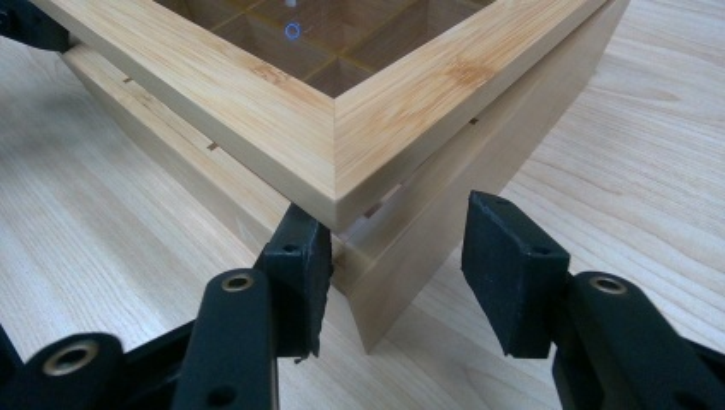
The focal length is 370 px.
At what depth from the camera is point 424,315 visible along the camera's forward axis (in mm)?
171

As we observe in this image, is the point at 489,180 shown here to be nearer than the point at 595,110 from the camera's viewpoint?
Yes

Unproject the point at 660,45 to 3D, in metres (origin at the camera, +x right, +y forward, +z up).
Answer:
(0.216, 0.266, 0.115)

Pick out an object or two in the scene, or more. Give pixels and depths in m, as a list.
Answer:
- lid [342, 120]: 0.083 m

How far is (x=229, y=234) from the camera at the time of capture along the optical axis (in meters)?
0.20

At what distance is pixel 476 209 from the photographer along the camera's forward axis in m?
0.09

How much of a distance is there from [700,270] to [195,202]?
26.3 centimetres

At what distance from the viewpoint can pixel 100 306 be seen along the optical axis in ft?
0.61

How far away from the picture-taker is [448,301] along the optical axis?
0.17m

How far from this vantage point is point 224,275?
69mm

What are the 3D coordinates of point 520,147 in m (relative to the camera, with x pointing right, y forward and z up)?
(0.080, 0.188, 0.029)

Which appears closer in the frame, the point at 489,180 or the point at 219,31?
the point at 489,180

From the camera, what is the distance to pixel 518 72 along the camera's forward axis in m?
0.11

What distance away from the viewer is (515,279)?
0.07m

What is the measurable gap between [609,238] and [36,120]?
1.278 feet

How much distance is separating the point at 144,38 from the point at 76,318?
15.3 centimetres

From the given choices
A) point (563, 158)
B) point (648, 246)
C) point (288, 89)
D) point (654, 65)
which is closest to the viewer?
point (288, 89)

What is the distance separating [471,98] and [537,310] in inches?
1.99
